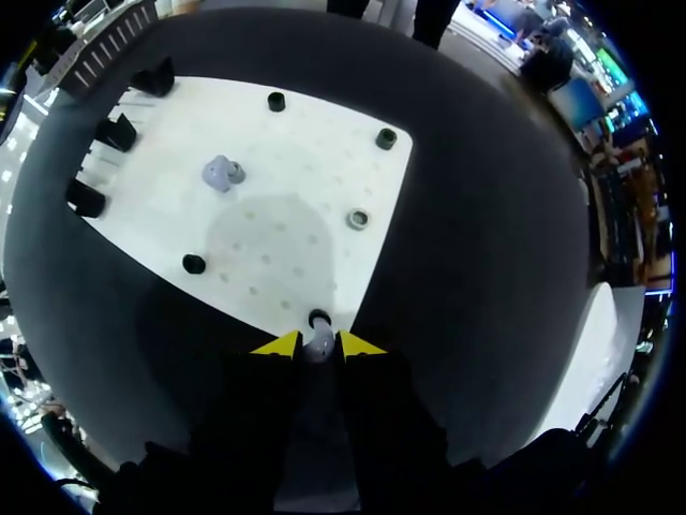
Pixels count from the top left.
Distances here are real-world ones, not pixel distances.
range the point at [449, 135] to the point at [360, 294]:
6 inches
the point at [285, 355] vs the point at [209, 388] nearer:
the point at [285, 355]
the point at [285, 355] → the point at [209, 388] length:
4 inches
